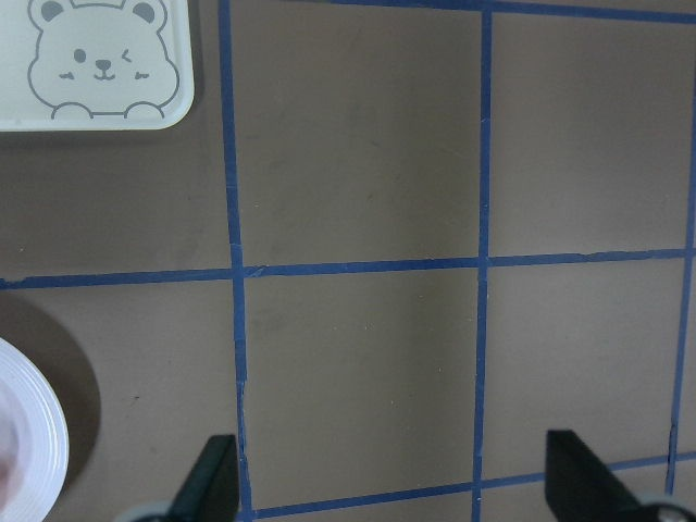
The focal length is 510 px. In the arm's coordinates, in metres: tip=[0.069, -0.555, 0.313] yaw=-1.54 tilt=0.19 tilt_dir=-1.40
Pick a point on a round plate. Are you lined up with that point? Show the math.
Round plate: pixel (33, 421)
Going straight down, the gripper lands at: (300, 296)
Offset right in the picture ≈ -0.227 m
Offset up in the picture ≈ -0.090 m
Picture right, in the arm's axes = (cos(yaw), sin(yaw)) = (cos(-1.54), sin(-1.54)) = (0.031, -1.000)
Picture up, in the arm's axes = (-sin(yaw), cos(yaw)) = (1.000, 0.031)
Move = offset right × picture right + offset up × picture up = -0.227 × (0.031, -1.000) + (-0.090) × (1.000, 0.031) = (-0.097, 0.224) m
Goal = tip + move = (0.069, -0.555) + (-0.097, 0.224) = (-0.028, -0.331) m
Distance to move = √((-0.097)² + 0.224²) = 0.244 m
Lined up (within 0.02 m)? 0.244 ≥ 0.02, so no
